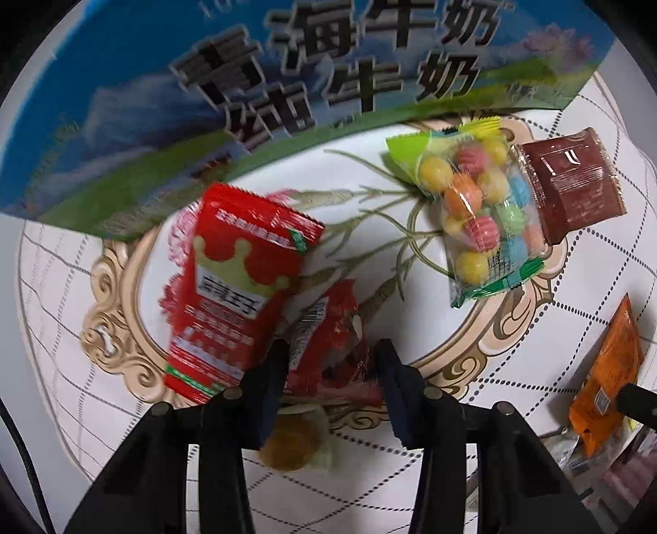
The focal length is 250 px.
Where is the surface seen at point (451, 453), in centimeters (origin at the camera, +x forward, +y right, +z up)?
(4.5, 2.9, -4.2)

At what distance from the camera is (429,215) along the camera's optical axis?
0.13m

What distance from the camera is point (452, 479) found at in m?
0.04

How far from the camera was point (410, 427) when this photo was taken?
6.1 cm

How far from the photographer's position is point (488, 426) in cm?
5.5

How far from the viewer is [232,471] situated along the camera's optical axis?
0.04m

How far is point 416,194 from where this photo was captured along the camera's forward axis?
0.13 m

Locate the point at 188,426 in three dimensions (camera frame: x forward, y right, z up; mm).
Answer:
(56, -41, -43)

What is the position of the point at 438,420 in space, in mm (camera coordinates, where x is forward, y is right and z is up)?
(57, 30, -39)

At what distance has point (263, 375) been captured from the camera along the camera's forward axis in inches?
3.22

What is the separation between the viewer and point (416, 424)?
0.06 m

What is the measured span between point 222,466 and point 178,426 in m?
0.02

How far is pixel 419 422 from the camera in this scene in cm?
6.2
